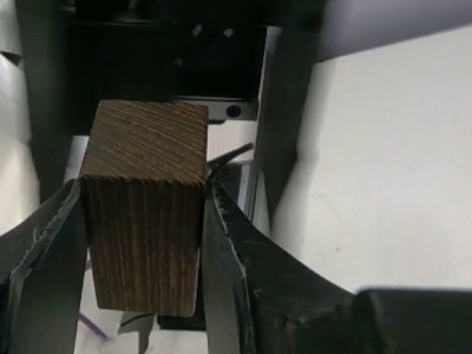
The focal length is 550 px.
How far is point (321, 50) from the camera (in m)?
0.17
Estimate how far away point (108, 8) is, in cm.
19.5
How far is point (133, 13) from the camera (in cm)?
19.4
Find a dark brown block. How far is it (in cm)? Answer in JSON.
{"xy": [143, 174], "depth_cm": 13.0}
